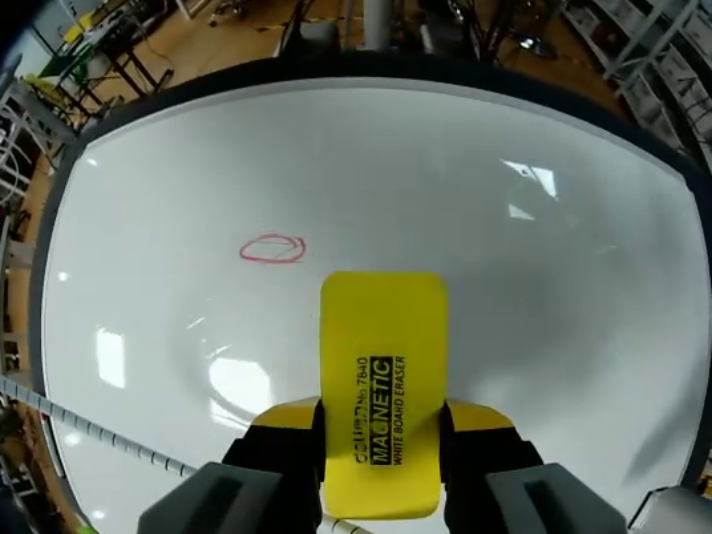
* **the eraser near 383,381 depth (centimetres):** 8.8
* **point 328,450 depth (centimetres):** 8.4
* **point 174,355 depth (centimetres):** 16.3
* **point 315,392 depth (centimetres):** 15.2
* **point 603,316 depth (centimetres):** 14.4
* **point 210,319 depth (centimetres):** 16.6
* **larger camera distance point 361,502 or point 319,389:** point 319,389
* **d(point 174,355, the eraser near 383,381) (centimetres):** 16.0
